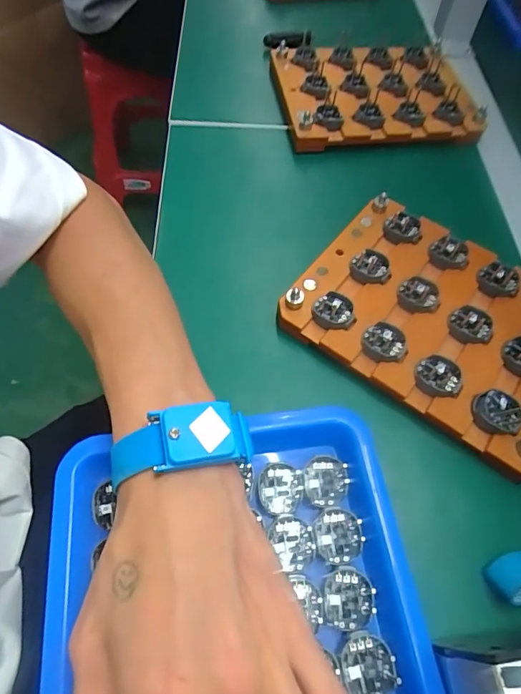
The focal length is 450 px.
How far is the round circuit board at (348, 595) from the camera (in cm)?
22.9
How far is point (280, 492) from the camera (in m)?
0.25
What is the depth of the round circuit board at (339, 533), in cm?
24.4
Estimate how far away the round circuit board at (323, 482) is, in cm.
25.9
